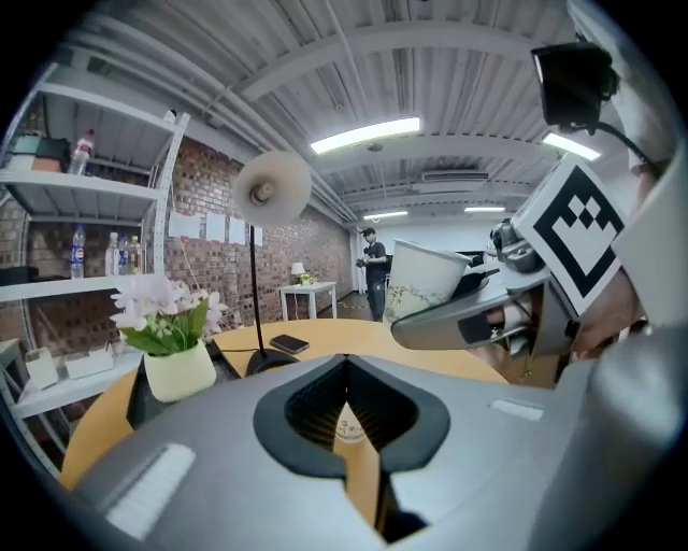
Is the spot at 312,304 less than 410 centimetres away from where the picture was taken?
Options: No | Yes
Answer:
Yes
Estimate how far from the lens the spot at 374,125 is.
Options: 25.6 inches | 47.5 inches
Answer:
47.5 inches
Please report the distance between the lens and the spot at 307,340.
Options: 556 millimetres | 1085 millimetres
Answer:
556 millimetres
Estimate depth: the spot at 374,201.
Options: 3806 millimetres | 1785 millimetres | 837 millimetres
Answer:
3806 millimetres
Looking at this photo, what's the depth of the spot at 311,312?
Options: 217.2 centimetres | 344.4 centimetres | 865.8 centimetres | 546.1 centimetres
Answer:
217.2 centimetres
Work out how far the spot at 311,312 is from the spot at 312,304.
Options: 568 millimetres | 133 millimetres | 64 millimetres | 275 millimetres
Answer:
133 millimetres
